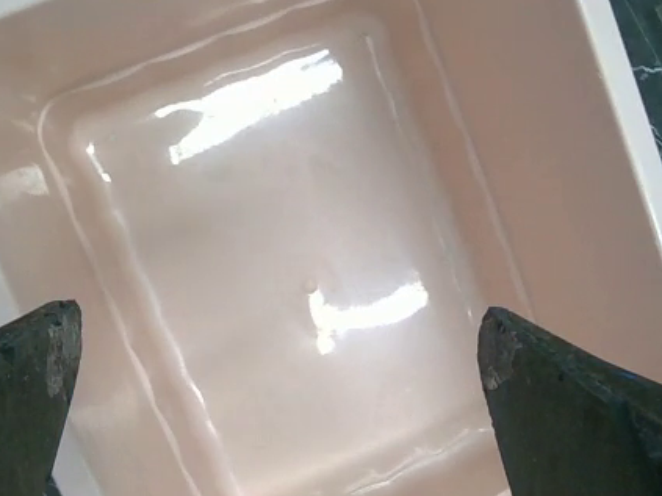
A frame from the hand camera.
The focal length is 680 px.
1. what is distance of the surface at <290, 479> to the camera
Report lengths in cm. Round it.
roughly 36 centimeters
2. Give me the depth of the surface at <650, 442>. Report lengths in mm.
roughly 82 millimeters
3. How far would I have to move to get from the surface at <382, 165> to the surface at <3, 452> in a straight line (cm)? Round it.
roughly 27 centimeters
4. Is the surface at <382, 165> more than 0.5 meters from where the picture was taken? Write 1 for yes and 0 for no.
0
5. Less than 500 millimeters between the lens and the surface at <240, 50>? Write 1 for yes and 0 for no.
1
